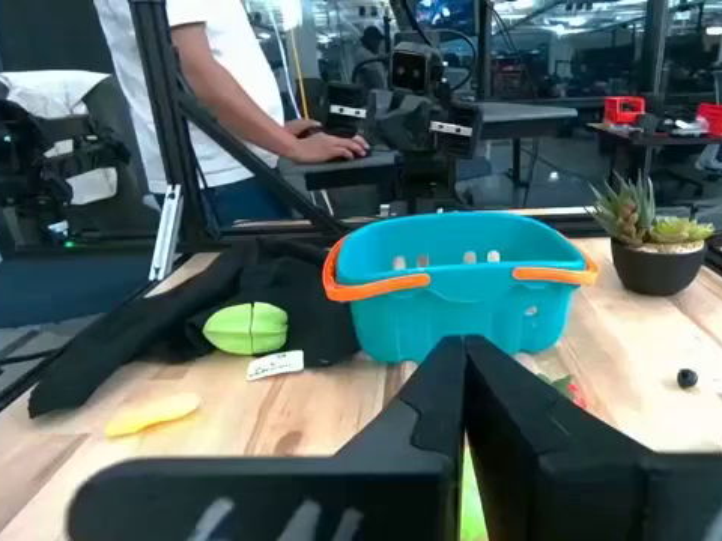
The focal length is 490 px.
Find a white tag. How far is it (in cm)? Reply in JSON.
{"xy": [280, 362], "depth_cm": 44.6}
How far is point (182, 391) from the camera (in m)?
0.414
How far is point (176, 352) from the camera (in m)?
0.461
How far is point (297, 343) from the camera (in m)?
0.473
